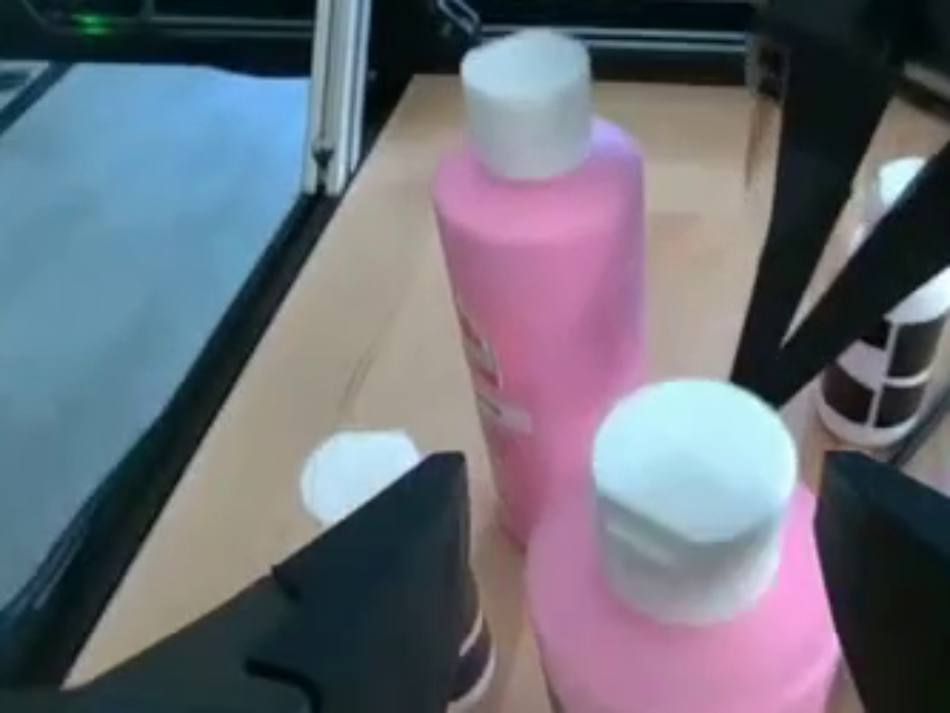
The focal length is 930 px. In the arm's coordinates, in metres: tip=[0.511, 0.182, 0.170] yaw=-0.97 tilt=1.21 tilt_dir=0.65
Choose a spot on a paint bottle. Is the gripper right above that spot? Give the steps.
Paint bottle: pixel (700, 580)
Spot straight below the gripper: (665, 549)
Error right in the picture ≈ 0.004 m
Error up in the picture ≈ -0.001 m
Picture right, in the arm's axes = (cos(yaw), sin(yaw)) = (cos(-0.97), sin(-0.97)) = (0.565, -0.825)
Picture up, in the arm's axes = (-sin(yaw), cos(yaw)) = (0.825, 0.565)
Move = error right · picture right + error up · picture up = 0.004 · (0.565, -0.825) + (-0.001) · (0.825, 0.565) = (0.001, -0.004) m
Target = tip + move = (0.511, 0.182) + (0.001, -0.004) = (0.512, 0.178) m
Length of the move = √(0.001² + (-0.004)²) = 0.004 m
Lined up (within 0.02 m)? 0.004 < 0.02, so yes
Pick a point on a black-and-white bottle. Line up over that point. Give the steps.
Black-and-white bottle: pixel (888, 355)
Spot straight below the gripper: (665, 549)
Error right in the picture ≈ 0.074 m
Error up in the picture ≈ 0.137 m
Picture right, in the arm's axes = (cos(yaw), sin(yaw)) = (cos(-0.97), sin(-0.97)) = (0.565, -0.825)
Picture up, in the arm's axes = (-sin(yaw), cos(yaw)) = (0.825, 0.565)
Move = error right · picture right + error up · picture up = 0.074 · (0.565, -0.825) + 0.137 · (0.825, 0.565) = (0.155, 0.016) m
Target = tip + move = (0.511, 0.182) + (0.155, 0.016) = (0.666, 0.198) m
Length of the move = √(0.155² + 0.016²) = 0.156 m
Lined up already (within 0.02 m)? 0.156 ≥ 0.02, so no
